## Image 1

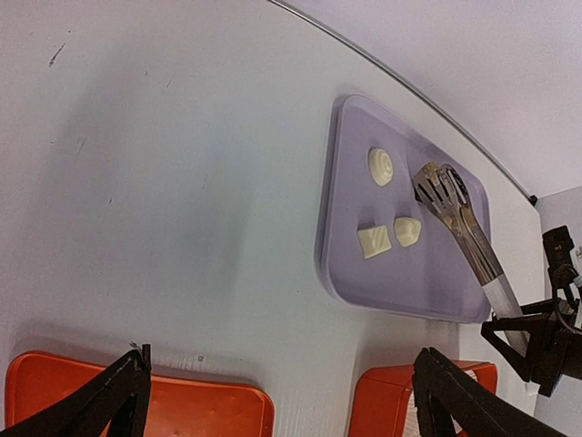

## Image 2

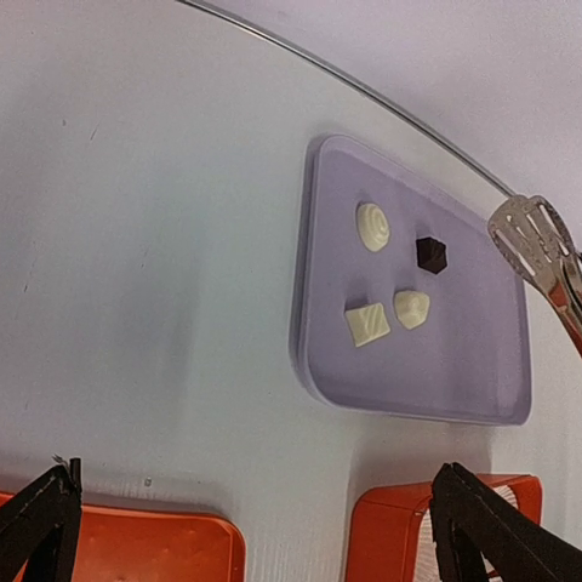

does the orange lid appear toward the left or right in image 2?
left
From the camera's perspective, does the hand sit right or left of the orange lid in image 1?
right
